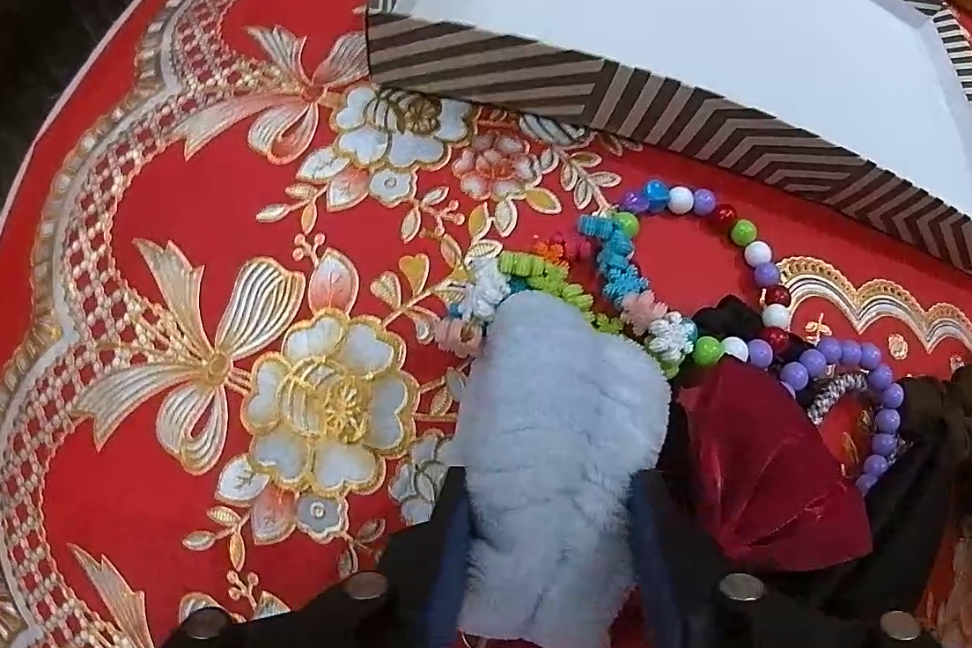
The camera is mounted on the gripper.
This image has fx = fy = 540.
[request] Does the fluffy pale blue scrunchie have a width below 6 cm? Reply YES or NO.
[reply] YES.
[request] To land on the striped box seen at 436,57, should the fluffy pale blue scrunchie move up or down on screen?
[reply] Up.
